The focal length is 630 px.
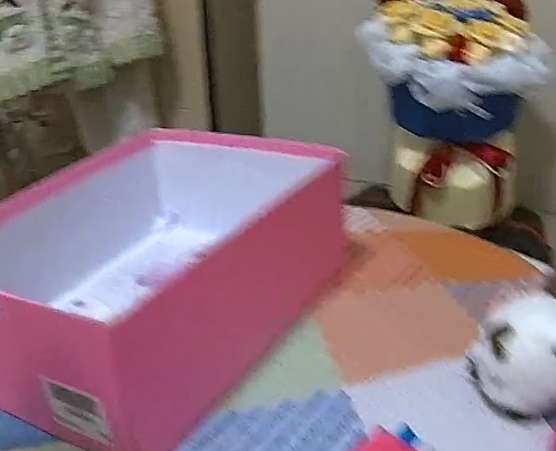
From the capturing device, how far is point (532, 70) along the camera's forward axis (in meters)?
0.820

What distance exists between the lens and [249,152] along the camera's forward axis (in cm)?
57.3

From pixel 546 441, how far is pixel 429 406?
0.082 meters

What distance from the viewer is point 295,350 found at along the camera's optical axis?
18.56 inches

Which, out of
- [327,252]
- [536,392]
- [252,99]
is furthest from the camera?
[252,99]

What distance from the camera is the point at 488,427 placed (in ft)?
1.260

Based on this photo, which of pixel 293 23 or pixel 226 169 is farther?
pixel 293 23

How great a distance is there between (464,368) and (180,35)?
1.157 meters

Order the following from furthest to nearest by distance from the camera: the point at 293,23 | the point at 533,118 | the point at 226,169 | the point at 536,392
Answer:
the point at 293,23
the point at 533,118
the point at 226,169
the point at 536,392

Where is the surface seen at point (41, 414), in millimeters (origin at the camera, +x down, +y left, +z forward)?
(116, 153, 381)

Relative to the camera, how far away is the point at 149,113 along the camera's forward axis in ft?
4.833

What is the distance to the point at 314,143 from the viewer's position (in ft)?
4.112

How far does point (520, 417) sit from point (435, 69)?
549 millimetres

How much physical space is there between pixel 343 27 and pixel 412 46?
326 millimetres

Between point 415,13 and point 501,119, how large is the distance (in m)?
0.193

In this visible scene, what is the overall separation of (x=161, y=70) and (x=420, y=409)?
4.005 feet

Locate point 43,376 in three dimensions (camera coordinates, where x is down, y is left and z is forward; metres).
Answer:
(0.085, 0.140, 0.357)

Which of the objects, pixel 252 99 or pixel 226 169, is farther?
pixel 252 99

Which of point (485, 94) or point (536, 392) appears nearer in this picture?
point (536, 392)

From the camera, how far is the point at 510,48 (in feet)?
2.675

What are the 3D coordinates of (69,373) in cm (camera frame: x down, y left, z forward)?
(7.8, 11.7, 33.8)

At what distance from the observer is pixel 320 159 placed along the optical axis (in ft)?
1.772

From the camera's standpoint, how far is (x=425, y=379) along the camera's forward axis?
0.430 metres
